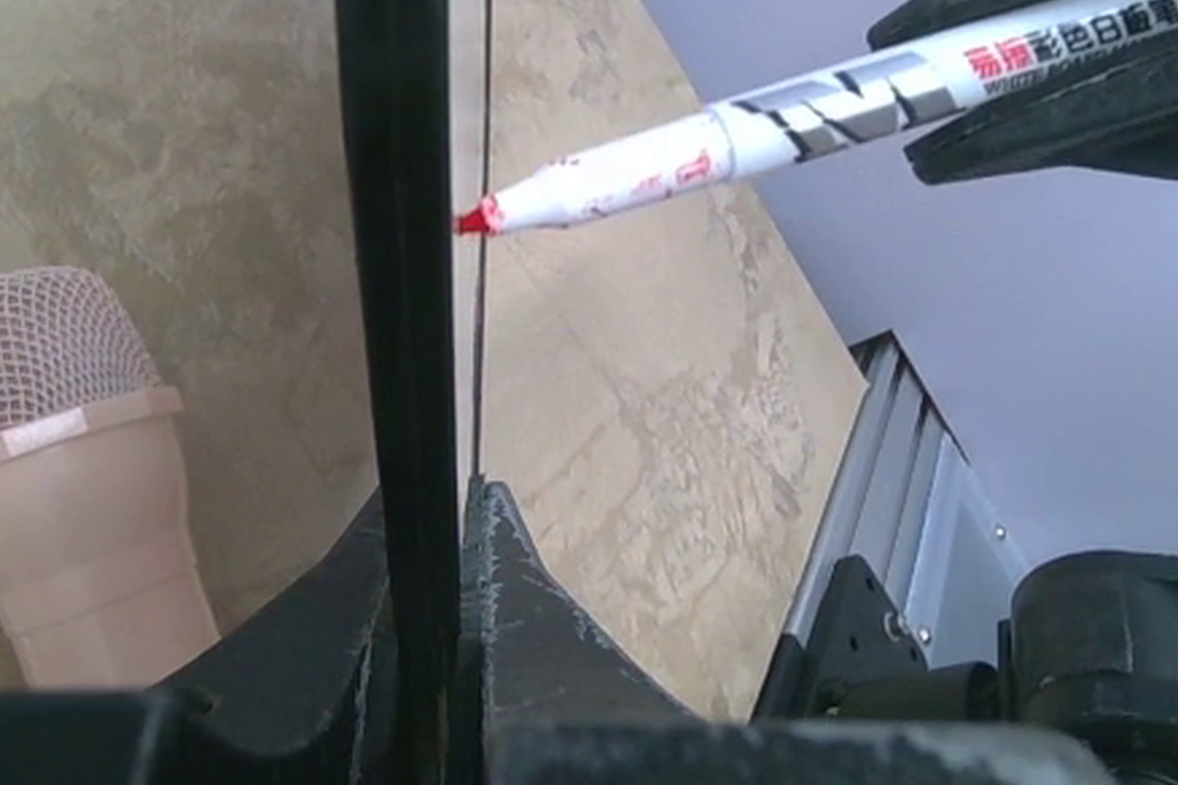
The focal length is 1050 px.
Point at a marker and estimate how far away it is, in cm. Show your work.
Position in the image: (915, 84)
Opposite edges: (896, 46), (920, 125)
Apparent size = √((920 - 896)² + (125 - 46)²) = 83 px
True size ≈ 1.0 cm
Depth = focal length · true size / apparent size = 1050 · 1.0 / 83 = 12.7 cm
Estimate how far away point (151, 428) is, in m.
0.19
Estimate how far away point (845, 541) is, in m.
0.49
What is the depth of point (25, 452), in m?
0.18
